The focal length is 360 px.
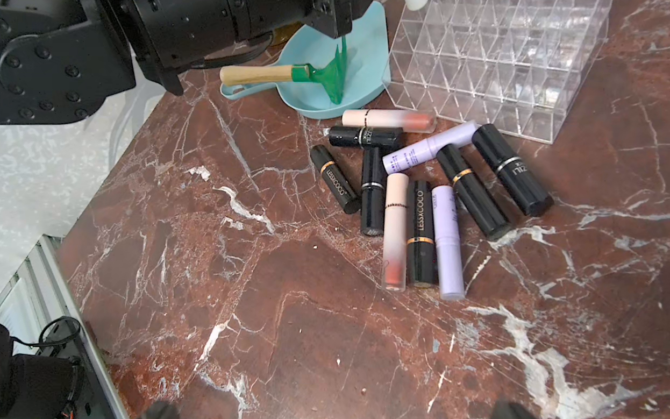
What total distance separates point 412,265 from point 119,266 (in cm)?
40.5

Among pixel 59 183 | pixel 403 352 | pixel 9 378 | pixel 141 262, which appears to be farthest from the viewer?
pixel 59 183

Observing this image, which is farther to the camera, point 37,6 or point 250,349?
point 250,349

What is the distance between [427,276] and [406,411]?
0.286 ft

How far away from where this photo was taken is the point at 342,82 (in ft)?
1.320

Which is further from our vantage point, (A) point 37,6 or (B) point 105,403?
(B) point 105,403

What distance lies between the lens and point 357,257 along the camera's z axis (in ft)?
1.040

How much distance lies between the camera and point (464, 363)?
246 millimetres

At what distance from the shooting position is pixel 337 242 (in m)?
0.333

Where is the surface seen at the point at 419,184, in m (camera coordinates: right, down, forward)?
(0.069, -0.019, 0.297)

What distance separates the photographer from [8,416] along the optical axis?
1.157 feet

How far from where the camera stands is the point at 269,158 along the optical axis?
0.422 meters

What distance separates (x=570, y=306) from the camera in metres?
0.230

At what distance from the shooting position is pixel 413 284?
27.3cm

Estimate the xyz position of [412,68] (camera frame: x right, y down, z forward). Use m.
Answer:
(0.076, -0.130, 0.360)

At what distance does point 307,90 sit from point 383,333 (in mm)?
274

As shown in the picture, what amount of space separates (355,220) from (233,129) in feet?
0.773

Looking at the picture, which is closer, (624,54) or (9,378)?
(624,54)

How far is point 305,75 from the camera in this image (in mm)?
410

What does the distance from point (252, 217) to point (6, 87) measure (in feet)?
0.780

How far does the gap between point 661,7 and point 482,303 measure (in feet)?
0.819

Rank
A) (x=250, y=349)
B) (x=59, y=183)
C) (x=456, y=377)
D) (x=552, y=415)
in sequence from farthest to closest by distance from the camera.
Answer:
(x=59, y=183) → (x=250, y=349) → (x=456, y=377) → (x=552, y=415)

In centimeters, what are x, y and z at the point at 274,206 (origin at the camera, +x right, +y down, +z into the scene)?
(-6.5, -0.3, 38.8)
